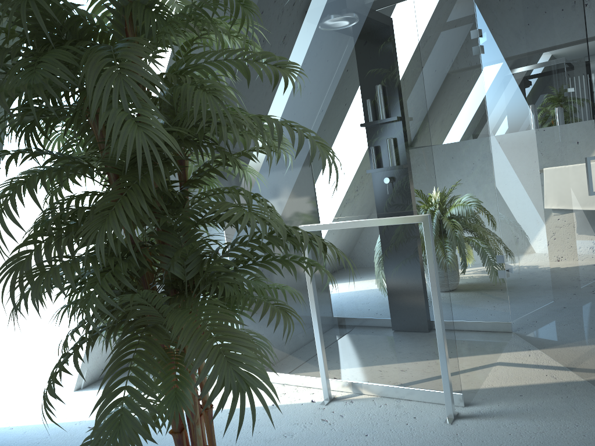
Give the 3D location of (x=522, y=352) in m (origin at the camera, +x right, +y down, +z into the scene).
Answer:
(1.20, 0.69, 2.74)

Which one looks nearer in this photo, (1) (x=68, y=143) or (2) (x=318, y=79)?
(1) (x=68, y=143)

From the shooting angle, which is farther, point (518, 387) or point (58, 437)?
point (58, 437)

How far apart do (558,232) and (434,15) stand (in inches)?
58.7

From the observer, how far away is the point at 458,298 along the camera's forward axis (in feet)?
10.5

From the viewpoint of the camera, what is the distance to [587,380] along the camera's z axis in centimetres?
229

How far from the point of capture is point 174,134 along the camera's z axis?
124 centimetres

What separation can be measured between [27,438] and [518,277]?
2700mm

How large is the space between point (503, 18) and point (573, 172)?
0.92 meters

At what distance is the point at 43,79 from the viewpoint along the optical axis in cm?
105

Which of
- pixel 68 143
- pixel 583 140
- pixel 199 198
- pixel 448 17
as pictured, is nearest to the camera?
pixel 199 198

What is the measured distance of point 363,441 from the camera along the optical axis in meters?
2.07

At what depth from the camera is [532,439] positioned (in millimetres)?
1906

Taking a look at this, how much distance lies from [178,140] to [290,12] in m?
1.40

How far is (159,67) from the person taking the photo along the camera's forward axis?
7.65 ft

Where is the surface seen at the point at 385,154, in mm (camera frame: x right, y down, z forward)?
(386, -300, 2262)

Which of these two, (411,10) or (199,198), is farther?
(411,10)

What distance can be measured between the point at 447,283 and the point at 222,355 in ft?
4.64

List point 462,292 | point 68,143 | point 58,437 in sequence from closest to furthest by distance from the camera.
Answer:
point 68,143 → point 58,437 → point 462,292

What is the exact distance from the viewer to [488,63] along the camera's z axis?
9.33 feet

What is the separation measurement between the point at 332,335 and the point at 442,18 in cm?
194

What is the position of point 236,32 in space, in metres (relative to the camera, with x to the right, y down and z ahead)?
(-0.18, -0.55, 1.50)

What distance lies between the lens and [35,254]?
110 centimetres
